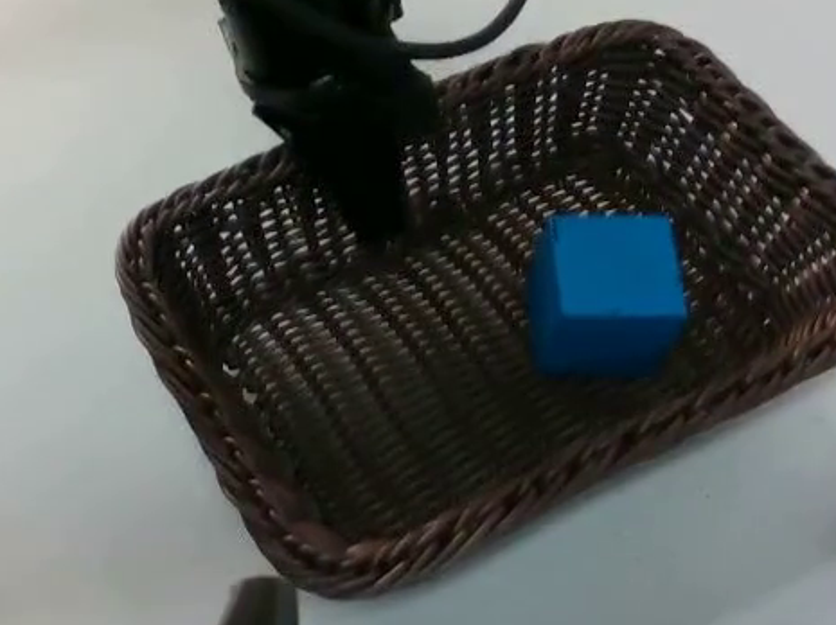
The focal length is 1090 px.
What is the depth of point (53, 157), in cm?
59.4
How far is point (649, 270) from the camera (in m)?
0.47
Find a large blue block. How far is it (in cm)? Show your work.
Position in the image: (608, 297)
Edges: (607, 214), (607, 376)
Size in the image = 376 - 214 = 162 px
True size ~ 7.3 cm
Depth = focal length * true size / size in the image = 1090 * 7.3 / 162 = 49.1 cm
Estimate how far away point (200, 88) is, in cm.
62.9
